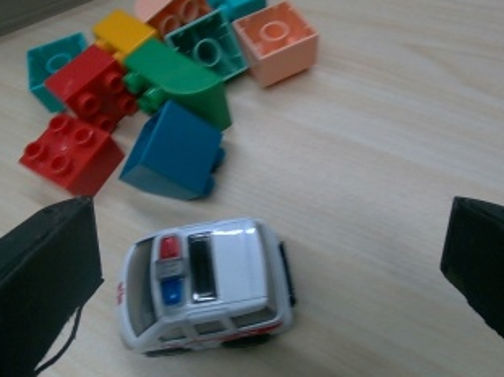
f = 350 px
[request] If the gripper ignored the item closer to the image's top edge, which of the red block seen at 75,156 or the teal block seen at 203,39 would it pick?
[reply] the red block
[request] Which vertical rule-of-thirds line is the red block seen at 75,156 farther from: left or right?
[reply] right
[request] In standard image coordinates, where y grows downward, which of the red block seen at 75,156 or the white toy ambulance has the larger y value?
[reply] the white toy ambulance
[request] A gripper sweeps horizontally across the image from the left edge to the right edge. Which does it pass first, the red block seen at 75,156 or the white toy ambulance?
[reply] the red block
